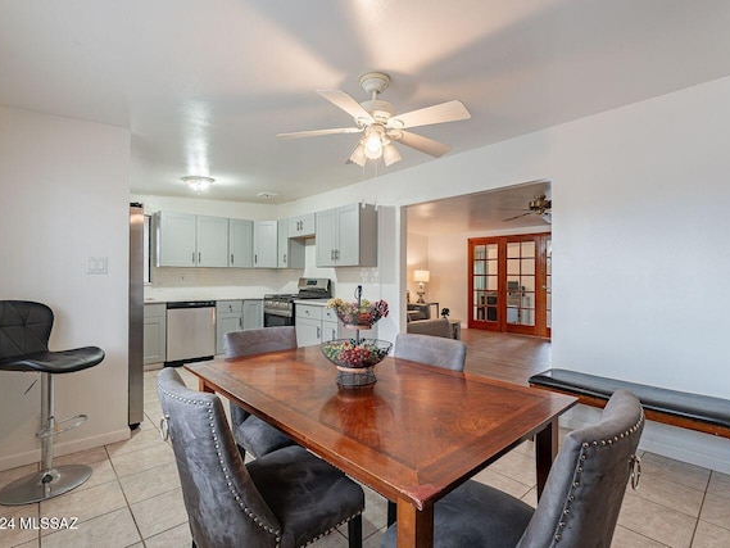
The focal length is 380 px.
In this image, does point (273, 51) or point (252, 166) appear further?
point (252, 166)

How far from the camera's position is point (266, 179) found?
4.68 meters

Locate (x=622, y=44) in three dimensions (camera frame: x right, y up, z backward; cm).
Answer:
(131, 117, -188)

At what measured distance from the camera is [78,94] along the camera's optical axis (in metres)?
2.51

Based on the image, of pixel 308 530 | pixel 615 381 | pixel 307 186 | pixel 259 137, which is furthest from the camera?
pixel 307 186

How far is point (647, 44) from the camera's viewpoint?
1882 millimetres

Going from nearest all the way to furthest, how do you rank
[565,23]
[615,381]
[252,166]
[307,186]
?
1. [565,23]
2. [615,381]
3. [252,166]
4. [307,186]

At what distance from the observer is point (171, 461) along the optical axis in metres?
2.61

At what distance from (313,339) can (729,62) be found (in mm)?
4465

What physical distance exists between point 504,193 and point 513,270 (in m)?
3.50

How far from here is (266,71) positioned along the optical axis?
220 centimetres

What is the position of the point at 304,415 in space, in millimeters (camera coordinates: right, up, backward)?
(-209, -493, -1333)

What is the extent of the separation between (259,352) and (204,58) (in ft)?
5.54

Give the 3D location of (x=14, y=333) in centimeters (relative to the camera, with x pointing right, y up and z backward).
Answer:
(-219, -37, -246)

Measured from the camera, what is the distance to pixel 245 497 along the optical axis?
3.54ft

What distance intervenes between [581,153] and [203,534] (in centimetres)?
321

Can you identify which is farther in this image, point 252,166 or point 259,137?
point 252,166

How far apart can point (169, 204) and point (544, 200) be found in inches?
204

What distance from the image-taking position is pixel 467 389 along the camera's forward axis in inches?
63.5

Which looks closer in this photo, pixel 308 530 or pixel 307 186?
pixel 308 530

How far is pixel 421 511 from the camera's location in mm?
899

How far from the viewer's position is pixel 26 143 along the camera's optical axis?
2.74 meters

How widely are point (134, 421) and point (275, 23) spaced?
308cm
